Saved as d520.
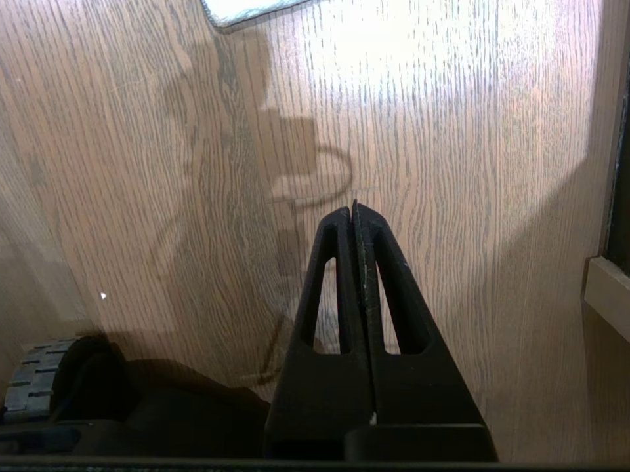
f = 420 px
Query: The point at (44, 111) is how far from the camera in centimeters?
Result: 42.6 cm.
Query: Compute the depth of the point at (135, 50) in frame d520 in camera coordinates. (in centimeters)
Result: 40.4 cm.
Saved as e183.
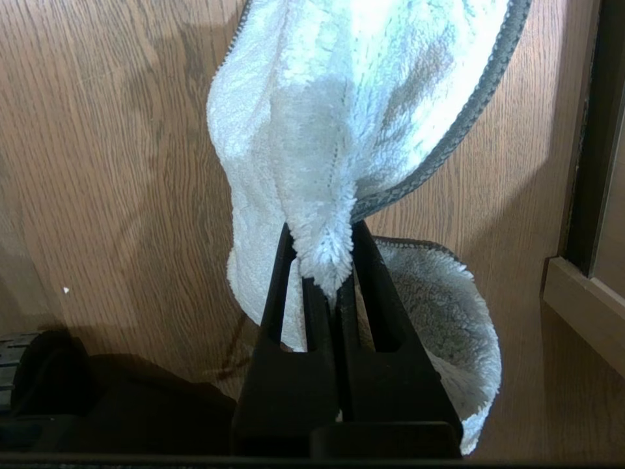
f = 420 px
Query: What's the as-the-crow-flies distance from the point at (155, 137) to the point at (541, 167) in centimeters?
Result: 41.7 cm.
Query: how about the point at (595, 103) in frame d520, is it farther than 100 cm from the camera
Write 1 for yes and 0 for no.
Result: 0
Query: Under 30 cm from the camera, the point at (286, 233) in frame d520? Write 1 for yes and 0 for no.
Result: 0
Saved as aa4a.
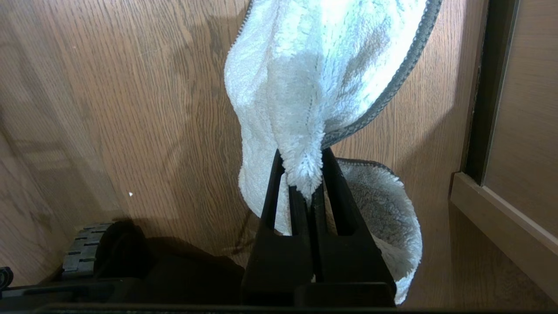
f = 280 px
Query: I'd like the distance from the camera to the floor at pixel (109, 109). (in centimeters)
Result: 44.5 cm.
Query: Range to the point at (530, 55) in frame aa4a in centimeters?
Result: 32.8 cm.
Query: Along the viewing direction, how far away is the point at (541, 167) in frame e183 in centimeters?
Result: 46.9 cm.
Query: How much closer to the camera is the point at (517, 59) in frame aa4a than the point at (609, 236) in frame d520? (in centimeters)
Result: 12.9 cm.
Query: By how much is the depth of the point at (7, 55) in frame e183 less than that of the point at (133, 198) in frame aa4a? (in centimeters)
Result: 12.7 cm.
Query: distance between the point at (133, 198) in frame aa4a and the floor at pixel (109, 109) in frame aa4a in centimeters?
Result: 16.6 cm.
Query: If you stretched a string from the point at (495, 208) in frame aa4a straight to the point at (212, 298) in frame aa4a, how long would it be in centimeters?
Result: 46.2 cm.
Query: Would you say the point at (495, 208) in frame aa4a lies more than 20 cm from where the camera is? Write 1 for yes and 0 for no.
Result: 1
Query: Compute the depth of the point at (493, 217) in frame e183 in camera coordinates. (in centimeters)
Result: 48.9 cm.
